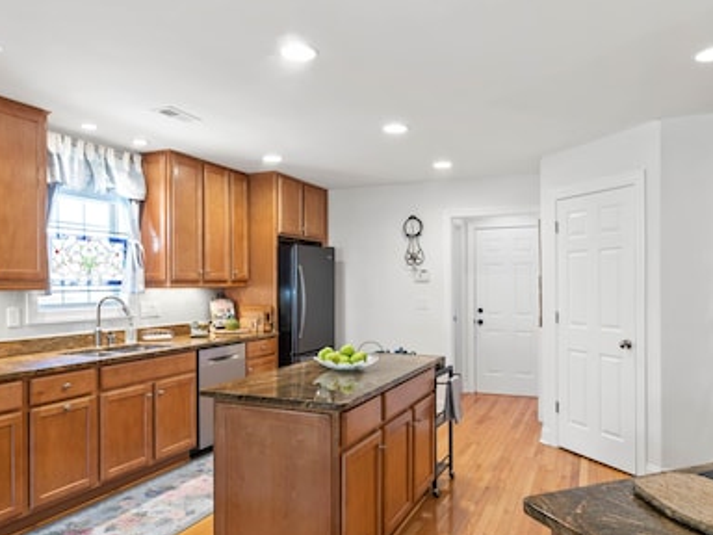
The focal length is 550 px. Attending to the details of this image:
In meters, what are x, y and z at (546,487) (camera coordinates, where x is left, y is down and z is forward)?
(-1.20, 1.39, 3.40)

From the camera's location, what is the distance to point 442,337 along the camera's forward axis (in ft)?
18.2

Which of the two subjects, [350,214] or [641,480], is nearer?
[641,480]

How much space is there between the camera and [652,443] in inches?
136

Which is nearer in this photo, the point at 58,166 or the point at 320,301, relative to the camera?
the point at 58,166

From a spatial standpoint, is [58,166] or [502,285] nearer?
[58,166]

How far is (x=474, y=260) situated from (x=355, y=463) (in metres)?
4.14

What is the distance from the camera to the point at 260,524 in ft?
7.20

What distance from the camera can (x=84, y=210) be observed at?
402 cm

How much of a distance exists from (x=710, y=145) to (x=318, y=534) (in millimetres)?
3146

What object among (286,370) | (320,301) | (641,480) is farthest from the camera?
(320,301)

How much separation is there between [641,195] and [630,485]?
2873mm

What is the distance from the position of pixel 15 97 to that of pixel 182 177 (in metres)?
1.48

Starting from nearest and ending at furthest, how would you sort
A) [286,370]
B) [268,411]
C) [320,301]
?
[268,411]
[286,370]
[320,301]

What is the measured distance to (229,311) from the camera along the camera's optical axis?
16.5 ft

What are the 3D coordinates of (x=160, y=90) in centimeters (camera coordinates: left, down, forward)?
(104, -94, 293)

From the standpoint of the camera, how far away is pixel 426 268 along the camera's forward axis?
5.66 metres

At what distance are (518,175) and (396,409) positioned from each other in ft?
10.9

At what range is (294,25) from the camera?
2196mm

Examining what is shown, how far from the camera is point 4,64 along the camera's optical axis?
8.52 ft

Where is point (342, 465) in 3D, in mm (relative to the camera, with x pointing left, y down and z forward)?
(52, 767, 2103)

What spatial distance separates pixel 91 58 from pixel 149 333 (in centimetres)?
237

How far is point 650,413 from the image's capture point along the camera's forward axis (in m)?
3.47
